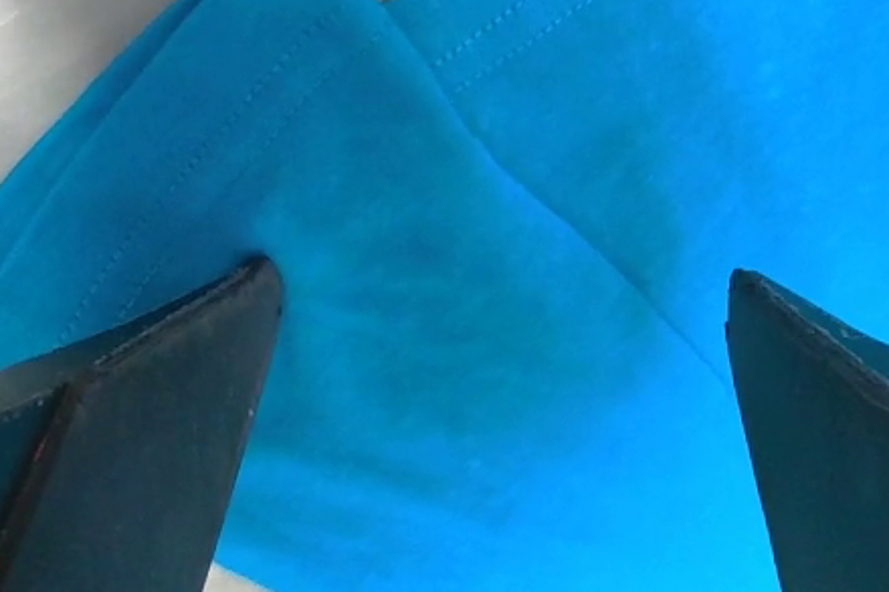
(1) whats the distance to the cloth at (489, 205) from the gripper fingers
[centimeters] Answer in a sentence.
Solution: The gap is 1.5 centimeters.
